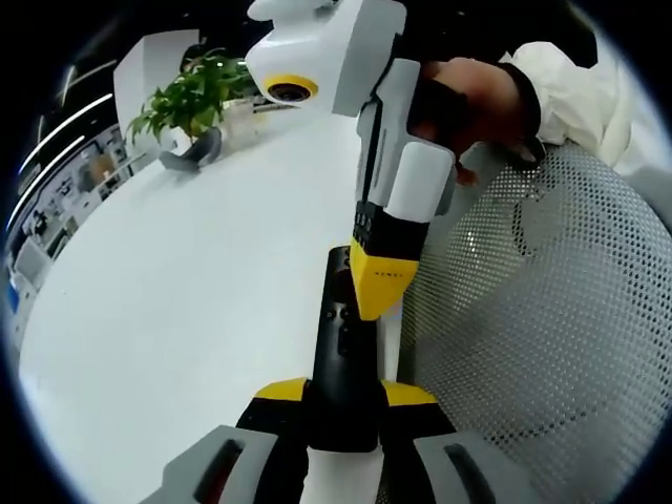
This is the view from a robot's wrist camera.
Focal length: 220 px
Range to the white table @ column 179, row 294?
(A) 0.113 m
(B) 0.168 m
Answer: B
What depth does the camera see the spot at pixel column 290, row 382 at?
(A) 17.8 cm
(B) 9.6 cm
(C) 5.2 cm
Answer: B
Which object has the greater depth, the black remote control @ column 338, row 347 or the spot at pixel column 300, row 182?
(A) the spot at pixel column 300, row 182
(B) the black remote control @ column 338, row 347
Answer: A
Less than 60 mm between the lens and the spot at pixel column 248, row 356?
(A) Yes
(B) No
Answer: B
